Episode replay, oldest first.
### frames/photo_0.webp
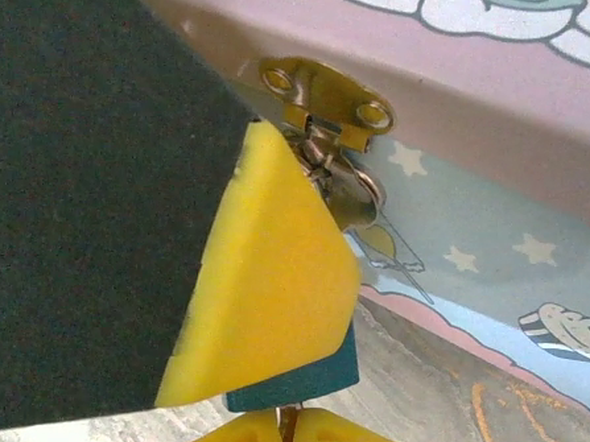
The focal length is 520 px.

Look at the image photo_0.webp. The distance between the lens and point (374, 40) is 7 centimeters.
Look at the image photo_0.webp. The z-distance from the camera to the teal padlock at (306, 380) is 9 centimeters.
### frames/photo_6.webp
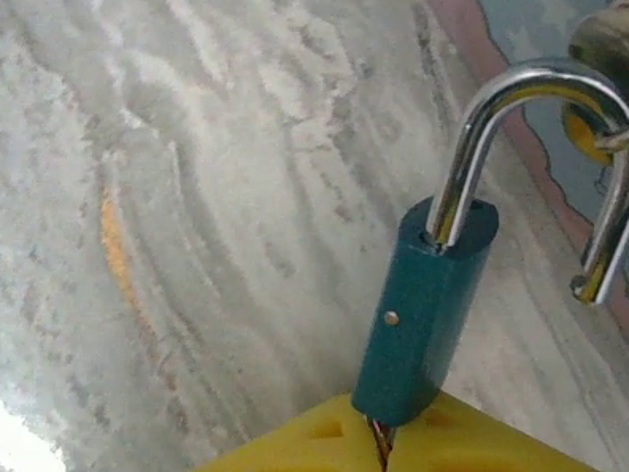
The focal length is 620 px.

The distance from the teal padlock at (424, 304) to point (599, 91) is 3 centimeters.
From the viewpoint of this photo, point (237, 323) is 10 centimeters away.
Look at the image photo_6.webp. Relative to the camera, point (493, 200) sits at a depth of 10 centimeters.
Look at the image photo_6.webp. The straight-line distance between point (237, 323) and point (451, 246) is 4 centimeters.
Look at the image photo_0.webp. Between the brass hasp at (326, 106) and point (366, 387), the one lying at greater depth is point (366, 387).
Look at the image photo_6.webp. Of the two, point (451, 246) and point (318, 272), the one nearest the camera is point (451, 246).
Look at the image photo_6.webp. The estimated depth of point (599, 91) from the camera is 6 centimeters.
